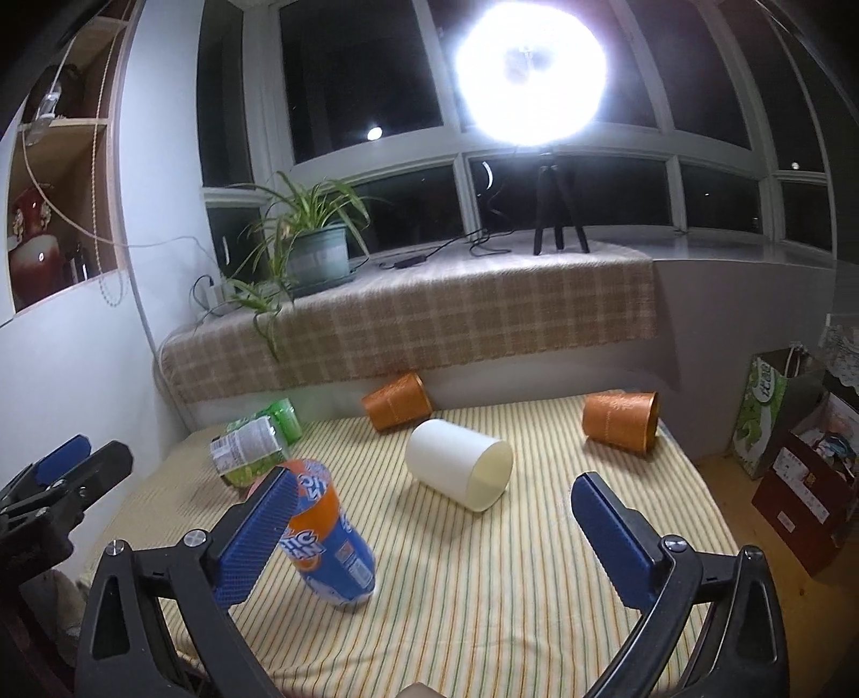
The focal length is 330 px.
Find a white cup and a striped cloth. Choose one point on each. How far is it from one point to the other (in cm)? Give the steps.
White cup: pixel (470, 466), depth ≈ 28.0 cm
Striped cloth: pixel (496, 602), depth ≈ 21.4 cm
Offset in the image plane ≈ 10.3 cm
Depth offset = 28.0 − 21.4 = 6.6 cm
Straight-line distance = √(offset in the image plane² + depth offset²) = √(10.3² + 6.6²) = 12.2 cm
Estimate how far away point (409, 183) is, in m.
1.06
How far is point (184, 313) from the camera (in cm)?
62.2
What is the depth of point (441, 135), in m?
0.94
